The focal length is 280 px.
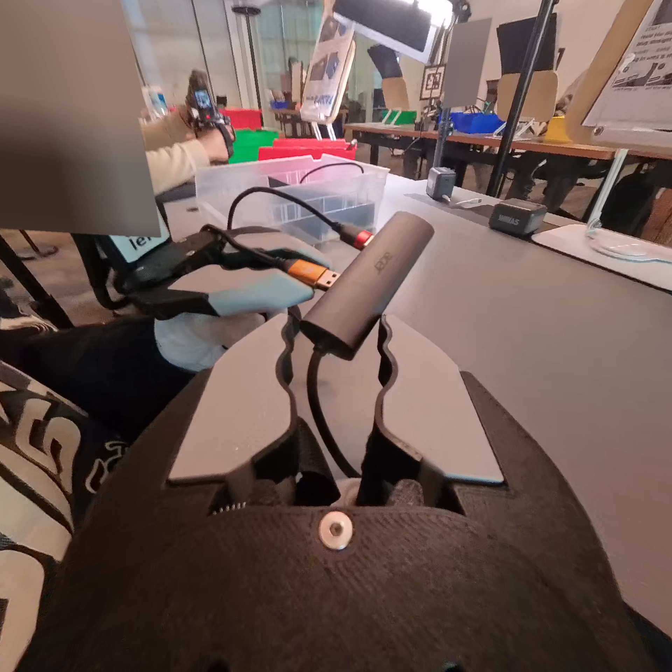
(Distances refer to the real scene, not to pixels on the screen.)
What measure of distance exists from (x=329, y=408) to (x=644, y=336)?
353 mm

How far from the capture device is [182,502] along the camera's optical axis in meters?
0.057

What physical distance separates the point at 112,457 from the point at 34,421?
0.057m

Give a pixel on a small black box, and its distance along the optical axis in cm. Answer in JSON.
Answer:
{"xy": [516, 218], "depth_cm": 51.2}

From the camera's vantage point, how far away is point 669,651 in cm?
11.9

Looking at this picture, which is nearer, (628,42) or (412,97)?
(628,42)

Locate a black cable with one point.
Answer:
[251, 251]

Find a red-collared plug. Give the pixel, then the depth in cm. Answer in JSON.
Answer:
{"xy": [363, 240], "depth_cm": 16.8}

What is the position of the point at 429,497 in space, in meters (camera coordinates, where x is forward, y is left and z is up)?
(0.066, -0.022, -0.038)

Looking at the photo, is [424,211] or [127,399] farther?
[424,211]

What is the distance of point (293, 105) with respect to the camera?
3946 mm

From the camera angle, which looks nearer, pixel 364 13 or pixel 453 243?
pixel 453 243

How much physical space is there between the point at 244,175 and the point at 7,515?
577mm

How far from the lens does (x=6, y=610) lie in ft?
0.387

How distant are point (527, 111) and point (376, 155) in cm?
173.2

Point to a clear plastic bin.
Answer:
[291,189]

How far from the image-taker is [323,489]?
0.598 ft

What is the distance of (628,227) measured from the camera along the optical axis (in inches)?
61.51

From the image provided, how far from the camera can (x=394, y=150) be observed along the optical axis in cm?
475.2

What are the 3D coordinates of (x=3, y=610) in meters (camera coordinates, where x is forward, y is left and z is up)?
(0.117, 0.138, -0.114)

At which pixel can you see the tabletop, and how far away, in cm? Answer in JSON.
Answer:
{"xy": [509, 345], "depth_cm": 29.7}

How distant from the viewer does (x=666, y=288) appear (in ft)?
1.231
